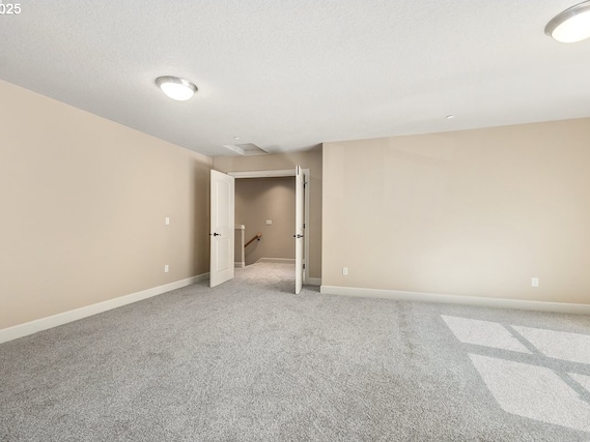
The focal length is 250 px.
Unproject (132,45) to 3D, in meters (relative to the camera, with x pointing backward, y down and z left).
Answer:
(-1.88, -1.29, 1.19)

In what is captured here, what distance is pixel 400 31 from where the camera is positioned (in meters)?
1.67

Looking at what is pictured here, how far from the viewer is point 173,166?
4437 millimetres

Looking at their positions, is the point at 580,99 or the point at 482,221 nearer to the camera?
the point at 580,99

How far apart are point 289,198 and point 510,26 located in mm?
5967

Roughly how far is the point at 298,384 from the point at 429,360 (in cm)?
115

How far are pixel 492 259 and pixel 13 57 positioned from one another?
216 inches

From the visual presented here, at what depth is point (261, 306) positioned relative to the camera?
3465mm

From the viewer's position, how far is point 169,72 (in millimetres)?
2240

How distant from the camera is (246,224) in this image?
7.68 meters

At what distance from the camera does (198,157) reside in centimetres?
498

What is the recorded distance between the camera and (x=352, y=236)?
159 inches

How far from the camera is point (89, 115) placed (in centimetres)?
318

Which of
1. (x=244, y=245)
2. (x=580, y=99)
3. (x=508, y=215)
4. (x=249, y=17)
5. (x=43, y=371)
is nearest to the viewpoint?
(x=249, y=17)

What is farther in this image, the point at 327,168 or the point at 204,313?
the point at 327,168

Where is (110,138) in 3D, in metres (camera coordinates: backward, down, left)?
(-3.43, -1.11, 2.45)

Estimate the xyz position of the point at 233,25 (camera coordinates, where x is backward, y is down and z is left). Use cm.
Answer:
(-167, -130, 40)

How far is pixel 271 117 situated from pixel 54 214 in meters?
2.68

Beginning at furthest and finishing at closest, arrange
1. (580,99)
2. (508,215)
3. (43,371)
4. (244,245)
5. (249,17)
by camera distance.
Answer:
1. (244,245)
2. (508,215)
3. (580,99)
4. (43,371)
5. (249,17)

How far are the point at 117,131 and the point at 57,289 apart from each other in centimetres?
209

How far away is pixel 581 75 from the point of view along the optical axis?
6.94 feet

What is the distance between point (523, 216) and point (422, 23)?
121 inches

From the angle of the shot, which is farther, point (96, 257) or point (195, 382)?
point (96, 257)
